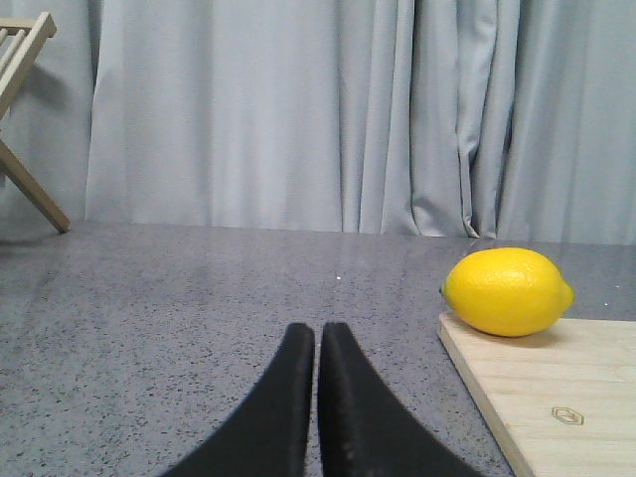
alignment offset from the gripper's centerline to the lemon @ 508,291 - 13.8 cm to the right, 9.9 cm down.
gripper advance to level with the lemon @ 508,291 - 21.0 cm.
